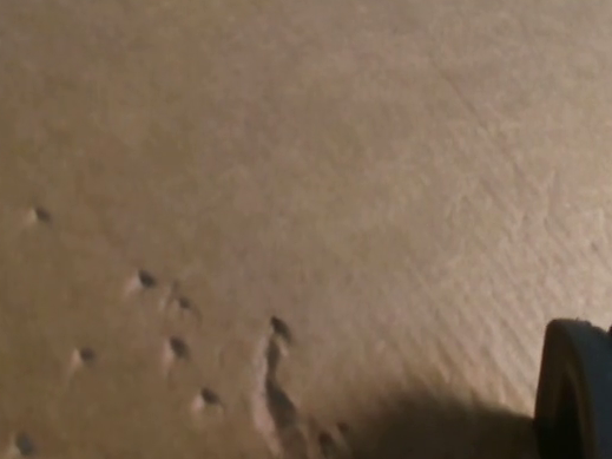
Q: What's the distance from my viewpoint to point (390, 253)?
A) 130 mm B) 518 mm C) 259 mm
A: A)
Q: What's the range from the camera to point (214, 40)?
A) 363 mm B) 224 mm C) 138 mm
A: C)
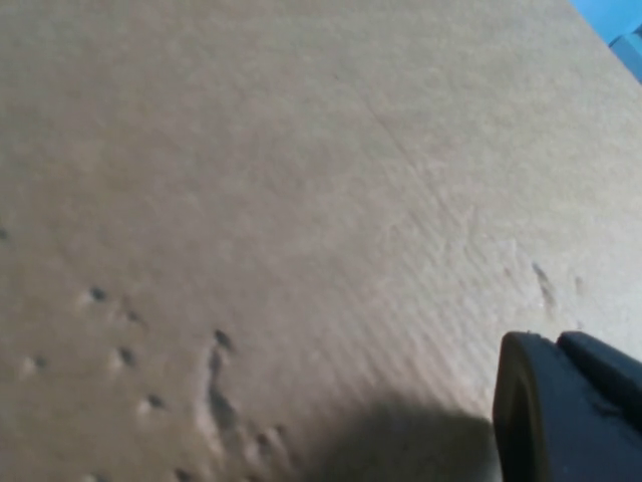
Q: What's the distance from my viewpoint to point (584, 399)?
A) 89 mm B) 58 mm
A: A)
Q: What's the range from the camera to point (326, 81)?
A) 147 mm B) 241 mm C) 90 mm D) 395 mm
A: A)
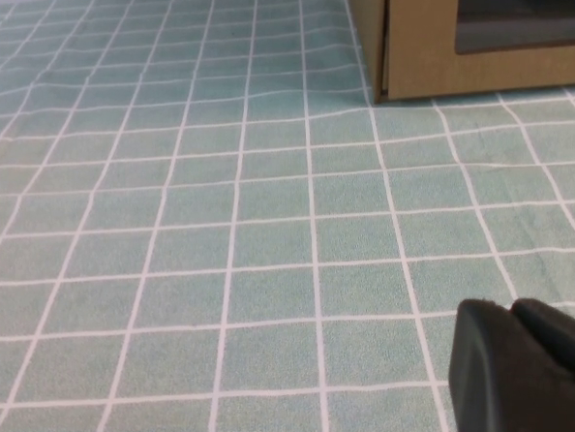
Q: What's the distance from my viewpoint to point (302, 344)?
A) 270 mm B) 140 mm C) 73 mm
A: A)
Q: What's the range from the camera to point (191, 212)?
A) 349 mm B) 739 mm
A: A)
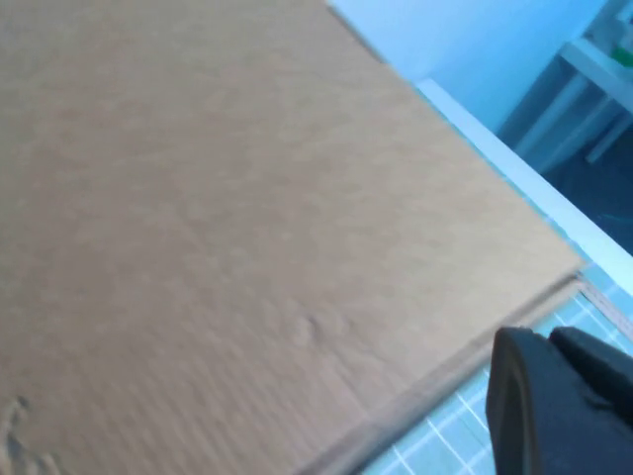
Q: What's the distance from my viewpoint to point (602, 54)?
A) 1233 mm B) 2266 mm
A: A)
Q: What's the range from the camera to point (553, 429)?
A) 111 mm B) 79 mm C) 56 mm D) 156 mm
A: B)
